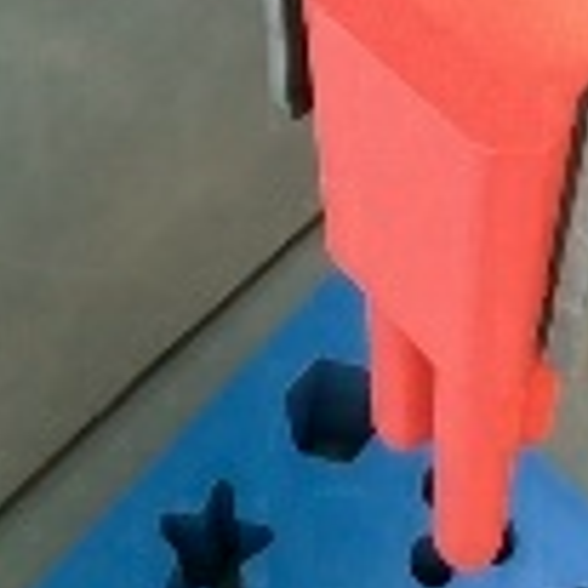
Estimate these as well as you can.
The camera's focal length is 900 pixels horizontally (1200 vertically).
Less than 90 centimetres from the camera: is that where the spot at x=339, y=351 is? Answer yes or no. yes
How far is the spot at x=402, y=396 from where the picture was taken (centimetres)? about 19.0 centimetres
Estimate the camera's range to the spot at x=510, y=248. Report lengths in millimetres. about 121 millimetres
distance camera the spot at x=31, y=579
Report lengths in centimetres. about 41.4 centimetres
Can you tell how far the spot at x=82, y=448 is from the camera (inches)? about 17.6 inches
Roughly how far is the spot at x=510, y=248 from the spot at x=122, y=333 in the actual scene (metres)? about 0.351 metres
